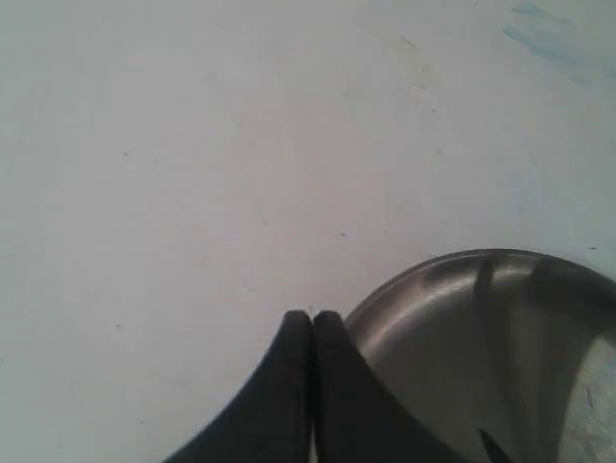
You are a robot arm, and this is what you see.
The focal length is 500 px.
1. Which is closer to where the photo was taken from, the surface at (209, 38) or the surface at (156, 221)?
the surface at (156, 221)
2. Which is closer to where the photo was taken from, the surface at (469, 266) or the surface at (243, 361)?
the surface at (243, 361)
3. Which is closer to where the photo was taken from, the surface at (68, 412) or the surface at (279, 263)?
the surface at (68, 412)
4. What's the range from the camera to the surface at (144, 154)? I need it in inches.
10.6 inches
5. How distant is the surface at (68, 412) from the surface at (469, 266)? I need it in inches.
7.9 inches
